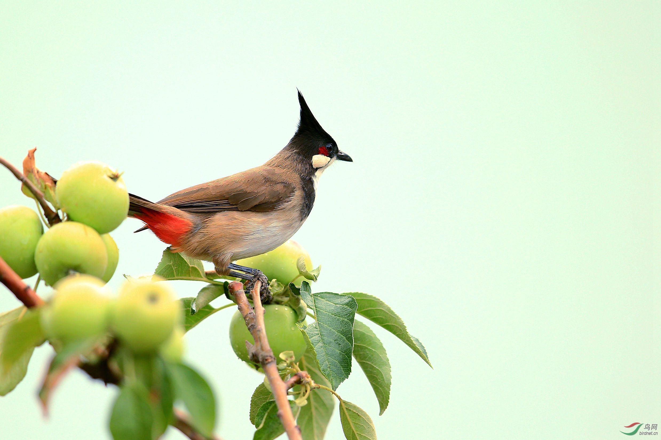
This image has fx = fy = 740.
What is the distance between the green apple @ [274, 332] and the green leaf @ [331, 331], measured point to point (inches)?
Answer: My estimate is 1.8 inches.
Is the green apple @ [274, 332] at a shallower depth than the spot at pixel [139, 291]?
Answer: No.
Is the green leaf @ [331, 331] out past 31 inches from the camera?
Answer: No.
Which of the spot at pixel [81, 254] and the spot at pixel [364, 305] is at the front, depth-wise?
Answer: Looks like the spot at pixel [81, 254].
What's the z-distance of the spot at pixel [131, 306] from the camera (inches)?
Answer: The depth is 11.4 inches.
